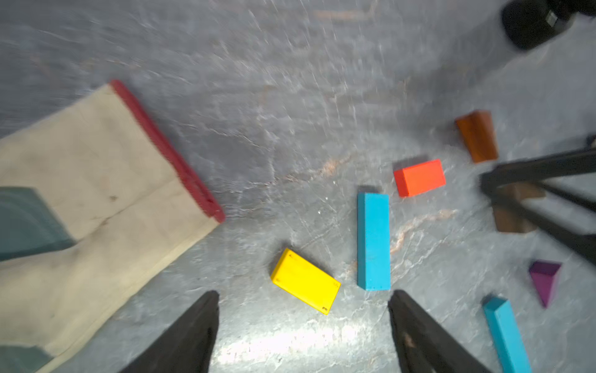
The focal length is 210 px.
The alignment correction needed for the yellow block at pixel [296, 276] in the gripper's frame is 0.3 centimetres left and 6.3 centimetres down.
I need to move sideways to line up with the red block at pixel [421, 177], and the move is 13.8 centimetres right.
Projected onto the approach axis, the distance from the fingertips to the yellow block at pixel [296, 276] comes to 6.7 centimetres.
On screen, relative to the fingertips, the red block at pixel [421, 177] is higher.
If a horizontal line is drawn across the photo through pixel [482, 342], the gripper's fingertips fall above it.
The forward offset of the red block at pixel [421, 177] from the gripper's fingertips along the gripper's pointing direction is 15.4 centimetres.
